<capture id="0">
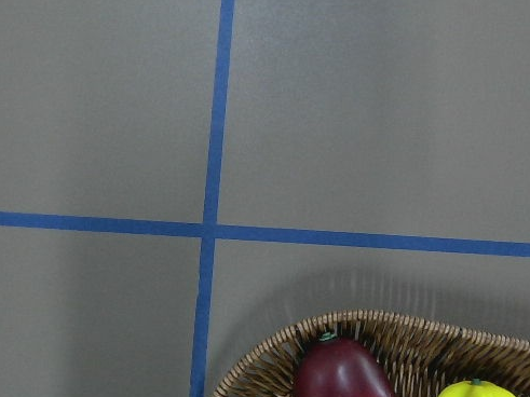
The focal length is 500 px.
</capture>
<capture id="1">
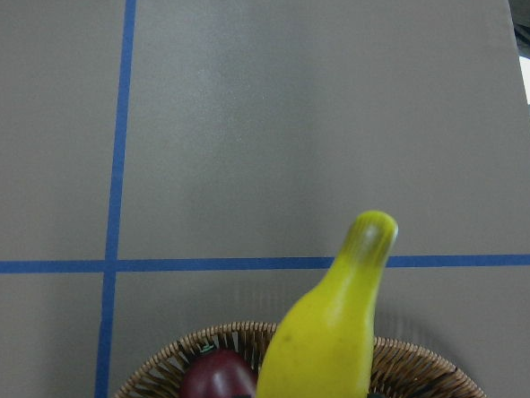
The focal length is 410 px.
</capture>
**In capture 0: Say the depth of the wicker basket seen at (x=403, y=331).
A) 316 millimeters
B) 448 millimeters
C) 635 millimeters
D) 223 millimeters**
A

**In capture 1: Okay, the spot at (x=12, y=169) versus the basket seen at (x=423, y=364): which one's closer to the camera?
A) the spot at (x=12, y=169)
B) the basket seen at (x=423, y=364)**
B

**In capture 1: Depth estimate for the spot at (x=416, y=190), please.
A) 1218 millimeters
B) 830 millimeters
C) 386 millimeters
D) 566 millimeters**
C

